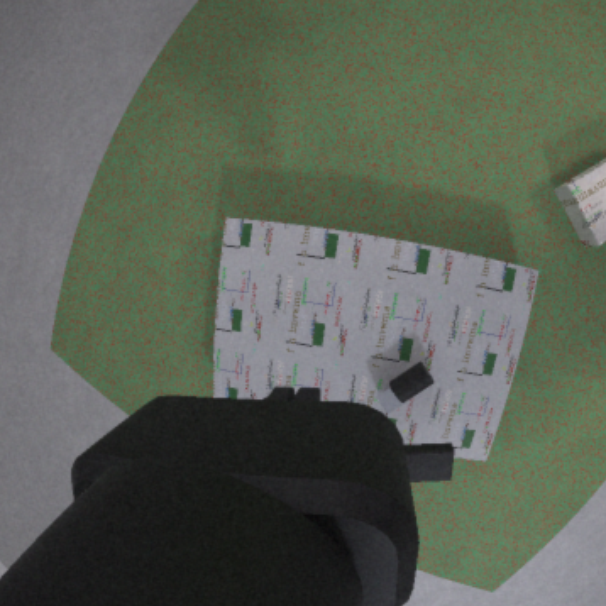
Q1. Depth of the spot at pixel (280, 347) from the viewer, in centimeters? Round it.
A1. around 24 cm

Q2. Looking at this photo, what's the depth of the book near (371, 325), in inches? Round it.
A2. around 9 in

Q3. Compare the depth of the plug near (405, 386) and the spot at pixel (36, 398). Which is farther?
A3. the spot at pixel (36, 398)

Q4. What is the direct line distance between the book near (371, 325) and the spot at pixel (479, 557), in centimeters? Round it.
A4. around 28 cm

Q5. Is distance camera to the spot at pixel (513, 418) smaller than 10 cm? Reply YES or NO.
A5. NO

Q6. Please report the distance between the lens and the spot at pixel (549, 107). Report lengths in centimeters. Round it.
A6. around 20 cm

